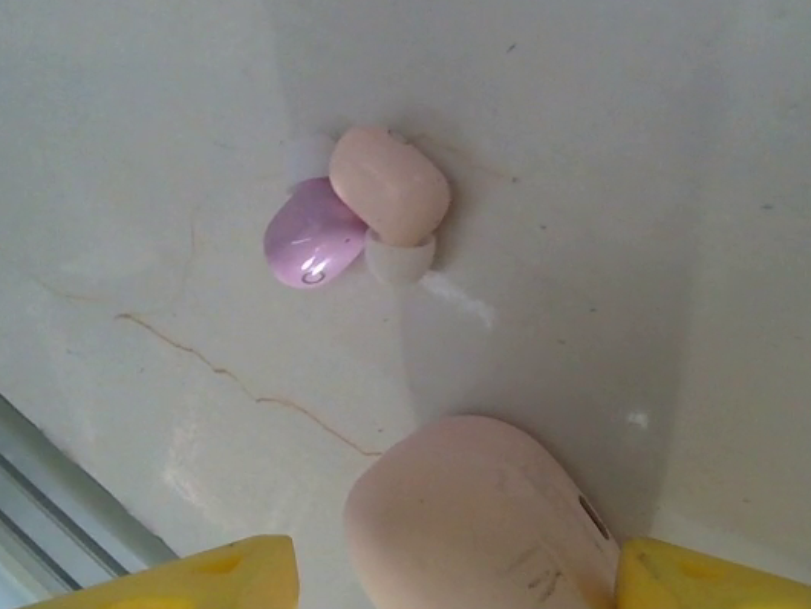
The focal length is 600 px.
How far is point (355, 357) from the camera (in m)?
0.124
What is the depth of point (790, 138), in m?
0.079
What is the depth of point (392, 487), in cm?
9.8
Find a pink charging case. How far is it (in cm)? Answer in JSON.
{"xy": [491, 566], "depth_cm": 9.1}
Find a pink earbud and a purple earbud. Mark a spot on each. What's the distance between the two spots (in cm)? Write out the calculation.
Pink earbud: at (390, 185), depth: about 9.7 cm
Purple earbud: at (312, 233), depth: about 10.5 cm
Gap across the image: about 1.6 cm
Depth gap = 10.5 - 9.7 = 0.8 cm
Total distance = sqrt(gap across the image^2 + depth gap^2) = sqrt(1.6^2 + 0.8^2) = 1.8 cm
